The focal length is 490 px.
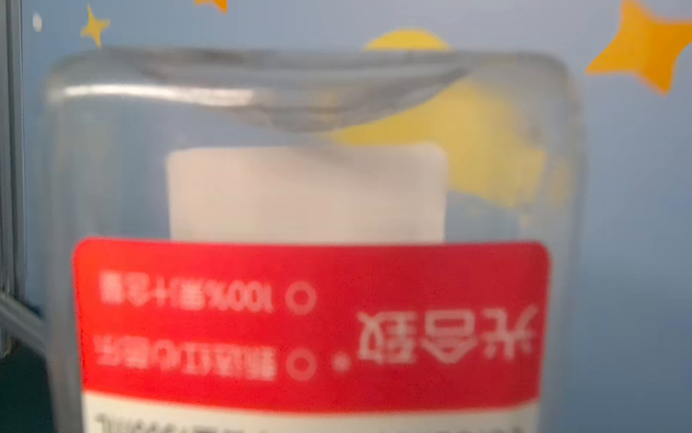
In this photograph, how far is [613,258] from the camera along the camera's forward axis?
424 mm

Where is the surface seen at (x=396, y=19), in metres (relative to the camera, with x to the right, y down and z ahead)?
(0.042, -0.164, 0.428)

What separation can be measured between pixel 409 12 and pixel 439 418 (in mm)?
414

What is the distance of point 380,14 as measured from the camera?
1.415 feet

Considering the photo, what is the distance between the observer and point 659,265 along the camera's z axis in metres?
0.413

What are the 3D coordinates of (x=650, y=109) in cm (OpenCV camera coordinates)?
(21.9, -7.5, 38.3)

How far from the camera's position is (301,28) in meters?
0.462

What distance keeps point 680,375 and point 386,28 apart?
35.4cm

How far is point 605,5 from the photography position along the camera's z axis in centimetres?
37.3

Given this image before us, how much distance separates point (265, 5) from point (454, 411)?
0.476 metres

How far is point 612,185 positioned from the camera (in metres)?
0.407

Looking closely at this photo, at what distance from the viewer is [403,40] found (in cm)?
43.1

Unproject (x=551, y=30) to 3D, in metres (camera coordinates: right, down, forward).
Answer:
(0.155, -0.136, 0.390)

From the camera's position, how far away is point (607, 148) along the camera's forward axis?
40.1 cm

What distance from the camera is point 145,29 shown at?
531 millimetres
